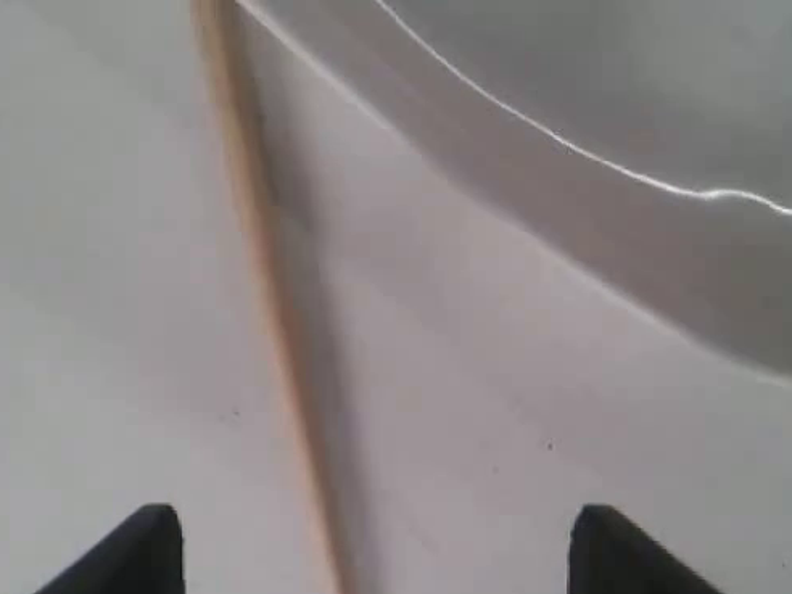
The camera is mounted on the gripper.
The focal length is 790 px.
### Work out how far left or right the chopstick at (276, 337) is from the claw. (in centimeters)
left: 2.1

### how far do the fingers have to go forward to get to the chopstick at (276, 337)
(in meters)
0.054

